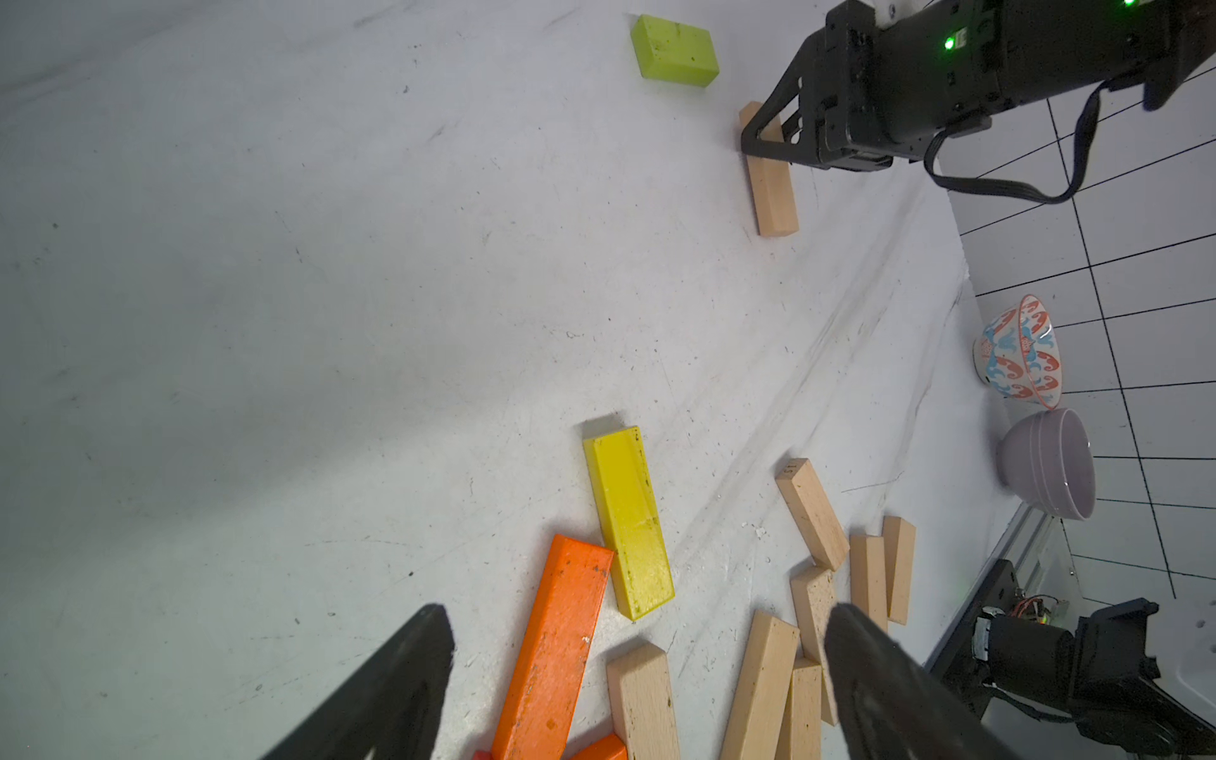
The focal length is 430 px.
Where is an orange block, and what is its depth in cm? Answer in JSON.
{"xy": [546, 682], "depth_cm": 18.9}
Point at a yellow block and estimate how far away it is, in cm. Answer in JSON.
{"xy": [643, 587], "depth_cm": 22.0}
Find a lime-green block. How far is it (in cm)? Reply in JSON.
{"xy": [673, 49], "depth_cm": 27.9}
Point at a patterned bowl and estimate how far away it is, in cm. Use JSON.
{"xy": [1015, 352], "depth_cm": 45.3}
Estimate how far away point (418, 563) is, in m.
0.181
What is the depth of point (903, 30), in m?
0.224
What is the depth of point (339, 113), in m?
0.186
